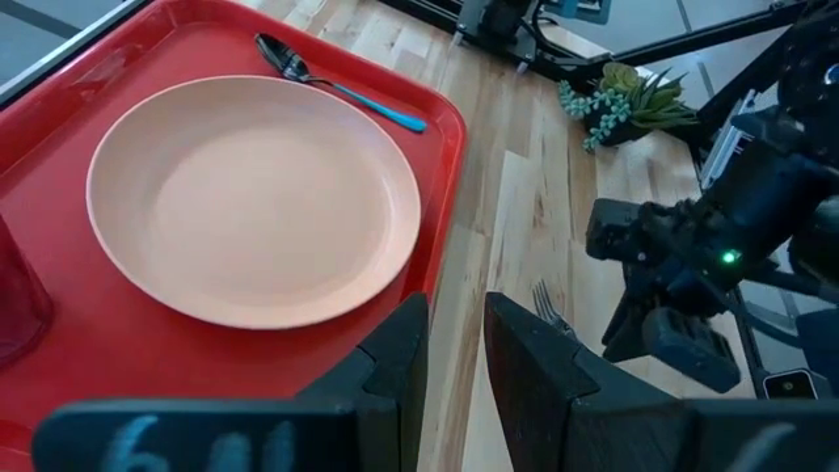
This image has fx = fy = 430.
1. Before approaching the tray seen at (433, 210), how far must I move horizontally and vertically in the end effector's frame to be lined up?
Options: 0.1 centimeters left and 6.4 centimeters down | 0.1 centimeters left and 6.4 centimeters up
0.1 centimeters left and 6.4 centimeters down
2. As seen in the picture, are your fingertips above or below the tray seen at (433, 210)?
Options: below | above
below
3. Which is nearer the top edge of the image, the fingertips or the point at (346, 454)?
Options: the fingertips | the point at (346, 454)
the fingertips
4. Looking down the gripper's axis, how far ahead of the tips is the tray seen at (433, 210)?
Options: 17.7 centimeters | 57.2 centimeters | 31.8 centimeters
31.8 centimeters
